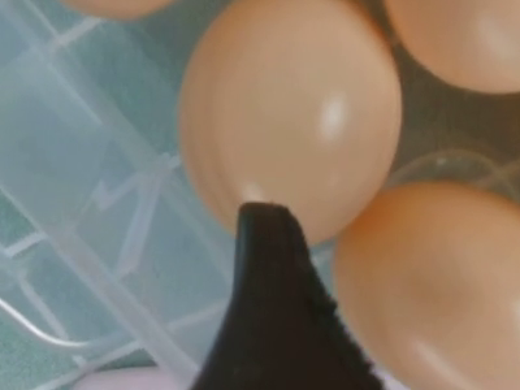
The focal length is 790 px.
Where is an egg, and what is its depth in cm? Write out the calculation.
Location: (290, 108)
Opposite edges: (183, 88), (399, 129)
Span in the image = √((399 − 183)² + (129 − 88)²) = 220 px
True span ≈ 4.0 cm
Depth = focal length × true span ÷ span in the image = 790 × 4.0 ÷ 220 = 14.4 cm
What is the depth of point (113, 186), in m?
0.163
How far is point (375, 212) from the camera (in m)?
0.155
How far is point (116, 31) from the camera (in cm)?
17.7
